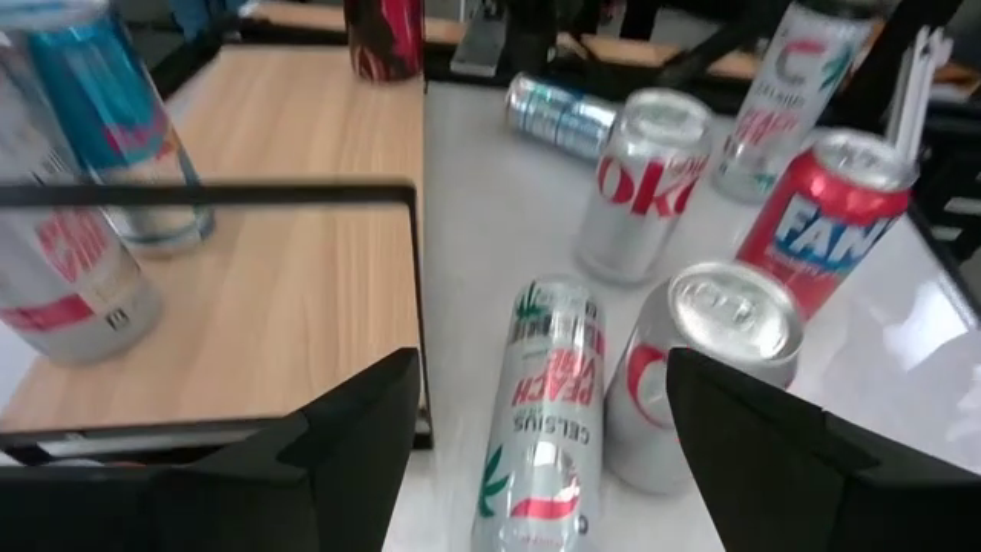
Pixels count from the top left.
Question: Do we move right or left to line up with the tall silver-and-blue can @ 69,32? Return JSON.
Answer: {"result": "left"}

Question: How far must the jaws travel forward to reach the level of the red can @ 839,200, in millimetres? Return JSON.
Answer: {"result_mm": 172}

Question: Determine whether the Diet Coke @ 659,146 is within 100 millimeters of the end-effector fingertips. Return JSON.
Answer: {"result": false}

Question: How close are the fingertips to the silver can @ 543,465, distance-wise, in millimetres? Return JSON.
Answer: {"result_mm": 119}

